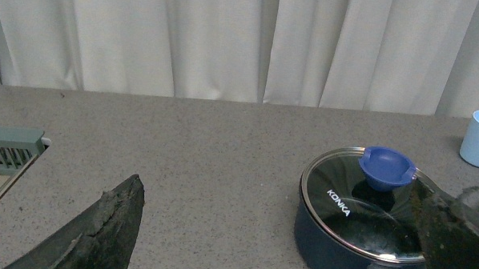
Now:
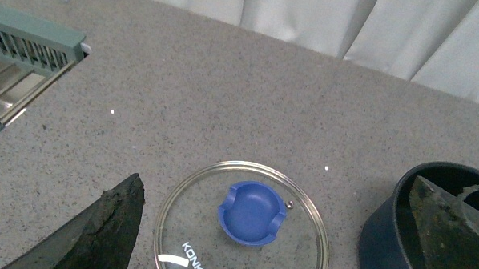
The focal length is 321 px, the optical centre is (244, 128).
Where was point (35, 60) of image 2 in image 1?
[0, 163]
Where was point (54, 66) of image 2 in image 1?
[18, 164]
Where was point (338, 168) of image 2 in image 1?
[271, 182]
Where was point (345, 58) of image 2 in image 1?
[264, 102]
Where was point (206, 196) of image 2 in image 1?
[168, 227]
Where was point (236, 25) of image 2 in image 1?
[171, 96]
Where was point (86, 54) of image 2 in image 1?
[46, 146]
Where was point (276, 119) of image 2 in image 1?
[215, 159]
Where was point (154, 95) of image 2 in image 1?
[111, 164]
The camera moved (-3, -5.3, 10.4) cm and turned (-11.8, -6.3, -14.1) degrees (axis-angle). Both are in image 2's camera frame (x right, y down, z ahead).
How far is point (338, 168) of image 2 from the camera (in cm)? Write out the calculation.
Same point in image 1: (271, 182)
Lens distortion: small
Without the rotation = (271, 182) rotated by (11.8, 6.3, 14.1) degrees = (300, 126)
Shift in y = 126 − 168 = -42 px
Pixels from centre = 126 − 128 = -2 px
Depth = (focal length × move down − pixels from centre × move ahead) / shift = (321 × (-5.3) − (-2) × 10.4) / (-42) = (-1701.3 − (-20.8)) / (-42) = -1680.5 / (-42) = 40.0 cm
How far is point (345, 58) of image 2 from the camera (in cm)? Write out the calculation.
Same point in image 1: (264, 102)
Lens distortion: small
Without the rotation = (264, 102) rotated by (11.8, 6.3, 14.1) degrees = (315, 44)
Shift in x = 315 − 345 = -30 px
Pixels from centre = 315 − 244 = 71 px
Depth = (focal length × move right − pixels from centre × move ahead) / shift = (321 × (-3) − 71 × 10.4) / (-30) = (-963 − 738.4) / (-30) = -1701.4 / (-30) = 56.7 cm
